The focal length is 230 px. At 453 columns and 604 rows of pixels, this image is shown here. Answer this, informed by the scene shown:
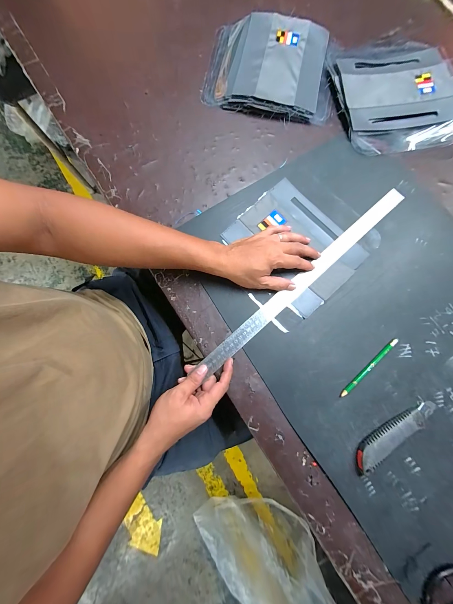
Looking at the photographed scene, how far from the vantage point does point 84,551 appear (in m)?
0.273

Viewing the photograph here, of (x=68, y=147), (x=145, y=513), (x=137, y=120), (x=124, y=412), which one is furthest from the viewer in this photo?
(x=68, y=147)

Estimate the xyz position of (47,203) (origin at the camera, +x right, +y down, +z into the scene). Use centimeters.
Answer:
(-22.0, -12.1, 28.3)

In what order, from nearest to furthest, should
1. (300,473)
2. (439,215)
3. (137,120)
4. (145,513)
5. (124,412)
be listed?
(124,412) < (300,473) < (439,215) < (137,120) < (145,513)

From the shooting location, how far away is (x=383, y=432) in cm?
34.8

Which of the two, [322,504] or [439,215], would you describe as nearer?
[322,504]

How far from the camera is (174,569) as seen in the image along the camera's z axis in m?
0.981

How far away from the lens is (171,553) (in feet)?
3.259

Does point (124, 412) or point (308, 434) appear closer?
point (124, 412)

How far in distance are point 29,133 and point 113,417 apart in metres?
1.627

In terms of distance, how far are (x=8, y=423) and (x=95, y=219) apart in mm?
244

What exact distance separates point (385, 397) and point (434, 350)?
0.121 meters

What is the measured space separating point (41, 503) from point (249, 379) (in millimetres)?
276

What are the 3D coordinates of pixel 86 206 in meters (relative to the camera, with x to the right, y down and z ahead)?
(-0.187, -0.128, 0.308)

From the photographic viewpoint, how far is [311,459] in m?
0.357

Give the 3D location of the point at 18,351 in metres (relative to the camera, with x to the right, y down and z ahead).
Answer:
(-0.203, 0.048, 0.225)

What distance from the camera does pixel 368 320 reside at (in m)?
0.397

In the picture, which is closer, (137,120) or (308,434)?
(308,434)

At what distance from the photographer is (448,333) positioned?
1.285ft

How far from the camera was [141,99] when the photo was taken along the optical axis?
1.630ft

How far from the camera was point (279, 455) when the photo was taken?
1.177 ft

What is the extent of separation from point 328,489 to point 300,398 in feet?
0.452

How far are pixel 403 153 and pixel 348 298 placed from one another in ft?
1.103
